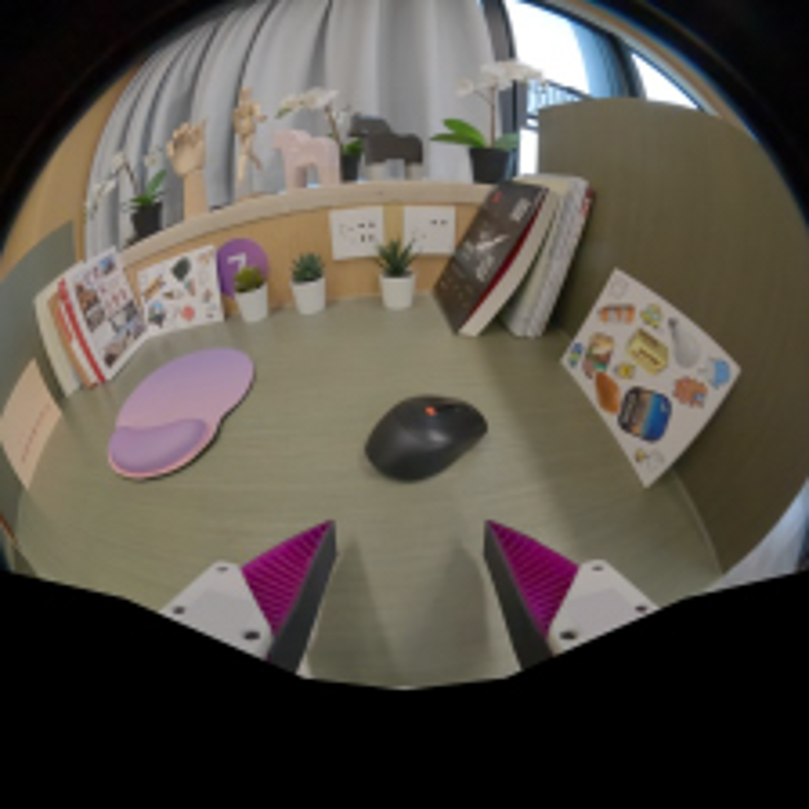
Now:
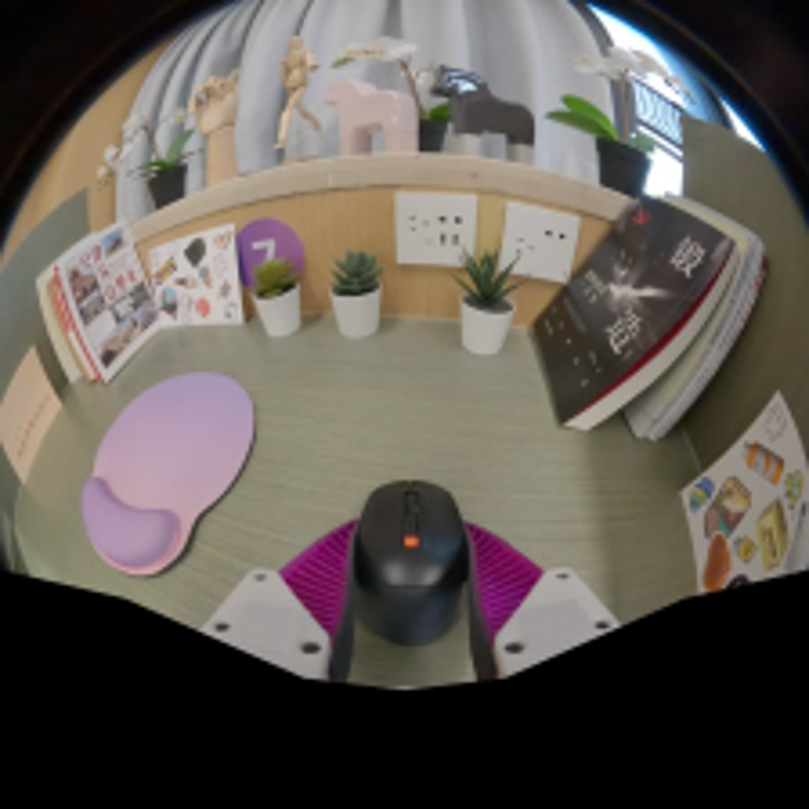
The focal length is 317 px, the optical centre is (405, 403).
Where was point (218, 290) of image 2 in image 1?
[201, 297]
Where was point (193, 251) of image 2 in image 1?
[179, 268]
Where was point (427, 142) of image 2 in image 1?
[347, 172]
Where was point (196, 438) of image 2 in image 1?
[209, 382]
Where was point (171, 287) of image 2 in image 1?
[159, 300]
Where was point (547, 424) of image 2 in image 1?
[446, 336]
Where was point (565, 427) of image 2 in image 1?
[460, 337]
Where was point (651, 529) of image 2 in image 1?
[537, 379]
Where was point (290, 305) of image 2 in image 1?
[261, 298]
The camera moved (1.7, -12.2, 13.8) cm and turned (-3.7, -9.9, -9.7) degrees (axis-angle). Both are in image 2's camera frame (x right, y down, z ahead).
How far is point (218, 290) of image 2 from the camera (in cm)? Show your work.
Same point in image 1: (201, 297)
Lens distortion: too large to triangulate
Estimated depth ≈ 38.6 cm
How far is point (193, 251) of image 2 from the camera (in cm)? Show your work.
Same point in image 1: (179, 268)
Lens distortion: too large to triangulate
Estimated depth ≈ 35.1 cm
